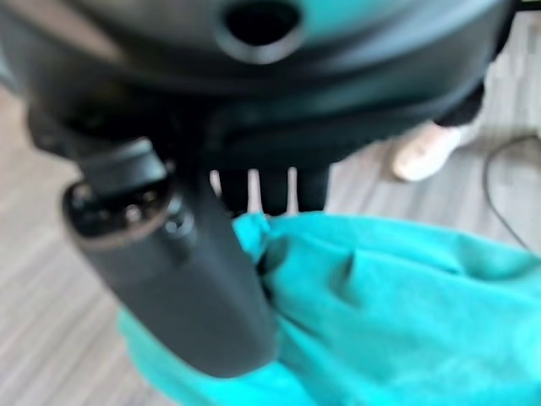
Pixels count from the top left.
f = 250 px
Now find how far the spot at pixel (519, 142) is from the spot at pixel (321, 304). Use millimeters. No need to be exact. Roughly 863 mm.
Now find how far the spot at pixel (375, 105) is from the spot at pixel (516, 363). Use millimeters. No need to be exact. Roughly 92 mm.
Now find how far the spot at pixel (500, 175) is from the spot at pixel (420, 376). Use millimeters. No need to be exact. Roughly 756 mm.
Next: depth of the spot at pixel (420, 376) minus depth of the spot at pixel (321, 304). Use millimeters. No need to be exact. Around -26 mm, I think.
